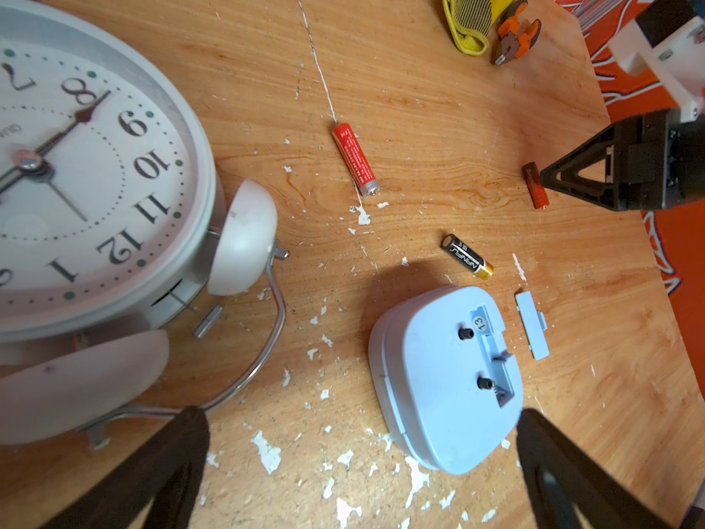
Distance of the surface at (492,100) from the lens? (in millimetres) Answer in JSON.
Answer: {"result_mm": 321}
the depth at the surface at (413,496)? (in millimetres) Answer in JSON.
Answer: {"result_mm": 184}
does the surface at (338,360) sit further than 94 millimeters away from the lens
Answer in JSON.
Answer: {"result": true}
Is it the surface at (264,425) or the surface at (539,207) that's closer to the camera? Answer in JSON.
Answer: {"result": "surface at (264,425)"}
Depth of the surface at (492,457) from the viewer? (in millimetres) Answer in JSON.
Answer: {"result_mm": 217}
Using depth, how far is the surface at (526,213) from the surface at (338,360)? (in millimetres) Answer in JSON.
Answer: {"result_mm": 255}
